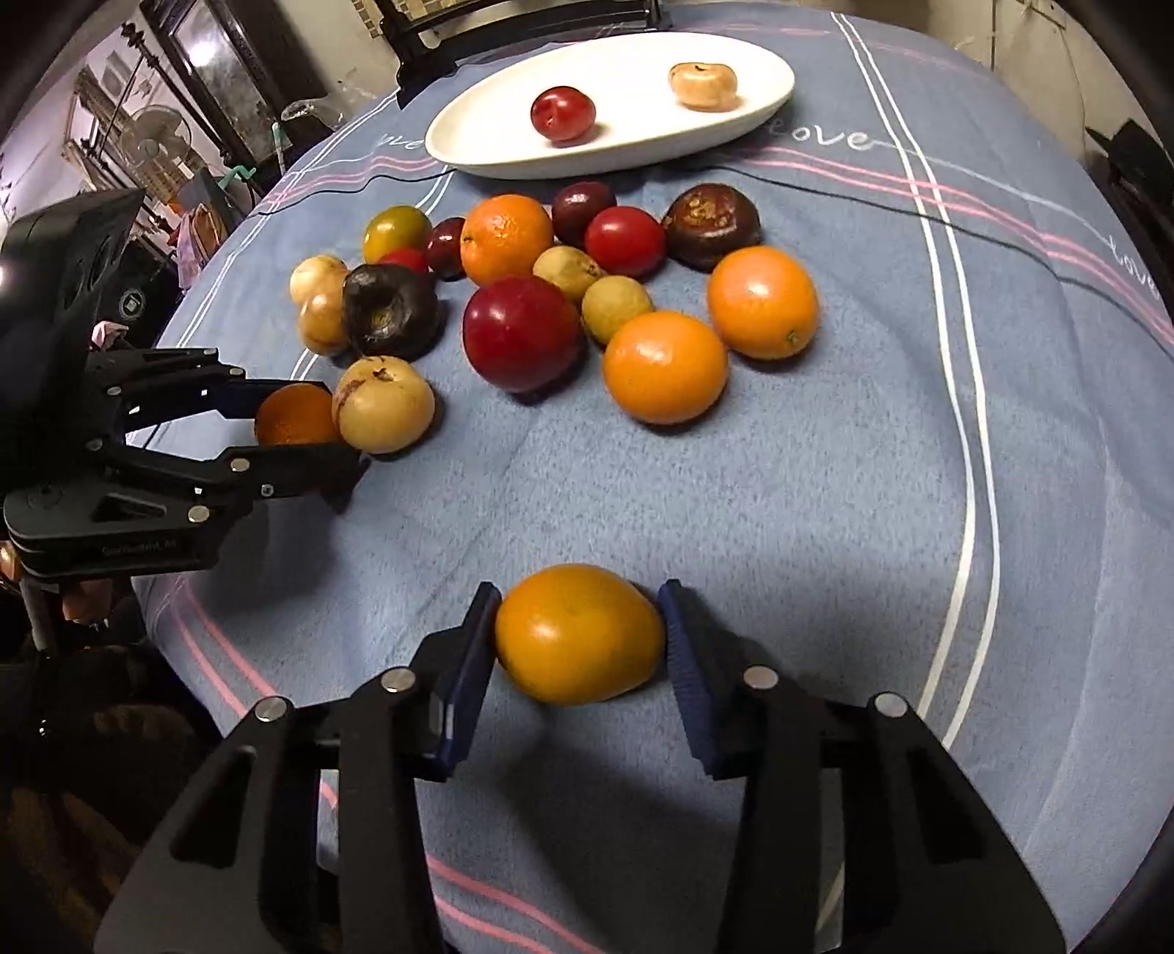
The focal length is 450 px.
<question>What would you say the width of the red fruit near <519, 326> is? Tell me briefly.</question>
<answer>About 0.039 m across.</answer>
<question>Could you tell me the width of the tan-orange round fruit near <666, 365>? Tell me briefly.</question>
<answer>0.037 m or so.</answer>
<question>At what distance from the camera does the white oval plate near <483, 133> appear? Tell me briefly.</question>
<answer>Roughly 0.257 m from the viewpoint.</answer>
